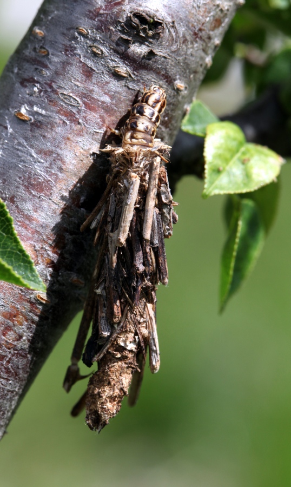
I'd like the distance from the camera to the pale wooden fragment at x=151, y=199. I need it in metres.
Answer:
0.067 m.
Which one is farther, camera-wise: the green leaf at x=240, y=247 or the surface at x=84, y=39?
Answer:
The green leaf at x=240, y=247.
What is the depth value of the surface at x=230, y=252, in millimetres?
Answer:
87 mm.
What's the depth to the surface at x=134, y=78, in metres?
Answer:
0.070 m.
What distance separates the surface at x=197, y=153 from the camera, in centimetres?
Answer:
9.1 cm.
